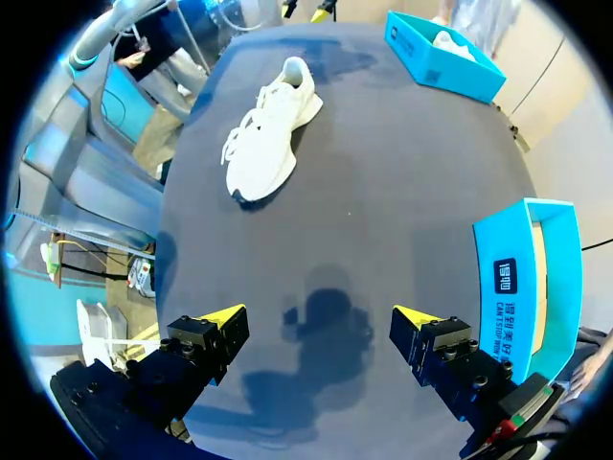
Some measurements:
Taking depth into account, the spot at pixel 255,149 and the sneaker at 265,135 are 3.0 cm apart.
The camera is separated from the spot at pixel 190,280 by 31.1 cm.
The depth of the spot at pixel 434,168 is 33.3 cm.
The estimated depth of the sneaker at 265,135 from the camera is 29.2 cm.
The photo places the spot at pixel 408,268 at a depth of 29.8 cm.
